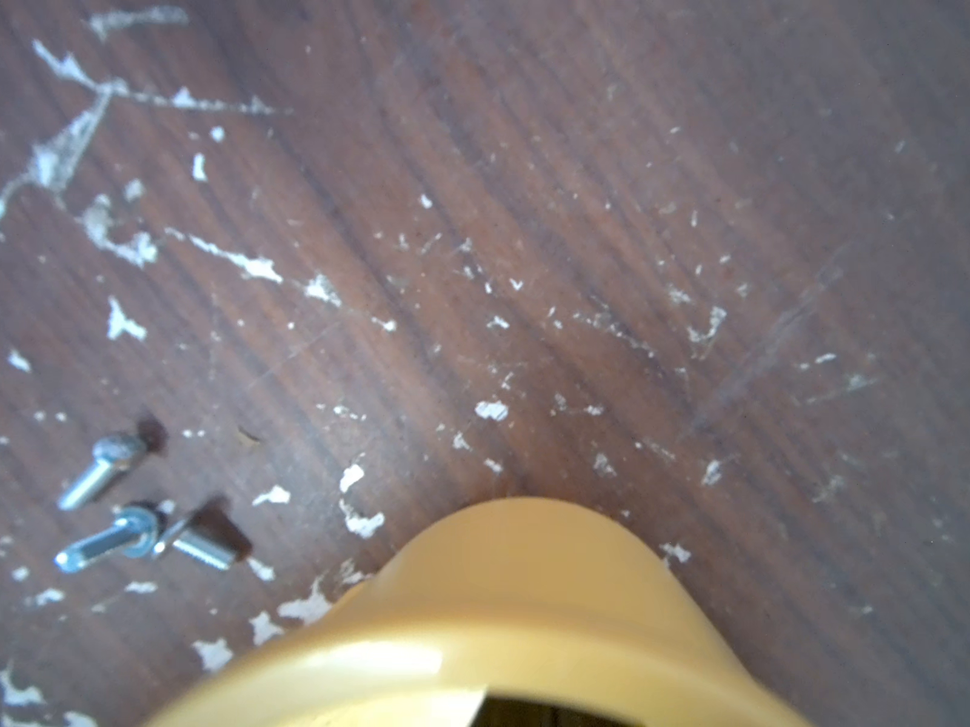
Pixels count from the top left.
In gripper-forward terms, how far away is the screw at (117, 452) from the tips? Tell me briefly. 1.4 centimetres forward.
how far should the hand go to the side and up or down to be in front of the screw at (117, 452)
Answer in a sentence. Jog 10.3 centimetres to the left and 2.5 centimetres up.
